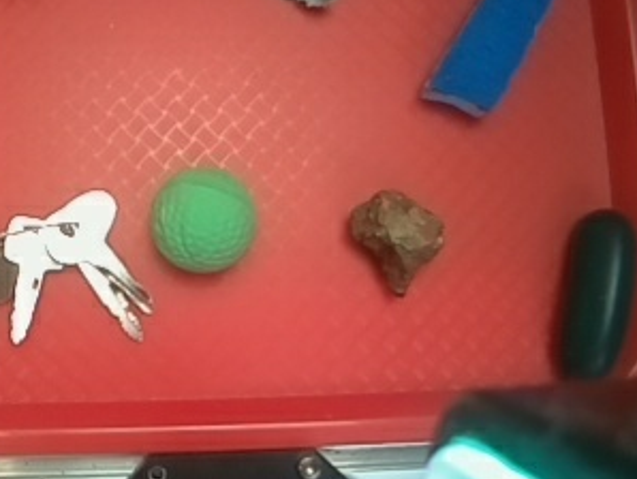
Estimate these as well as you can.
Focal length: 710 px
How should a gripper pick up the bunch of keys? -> Pinch one key's wide head
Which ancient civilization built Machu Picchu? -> The Inca
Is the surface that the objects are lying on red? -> Yes, the surface is red.
In this picture, how far from the camera is the ball at pixel (206, 219), in meters? Number only. -> 0.255
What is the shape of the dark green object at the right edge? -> Long with rounded ends
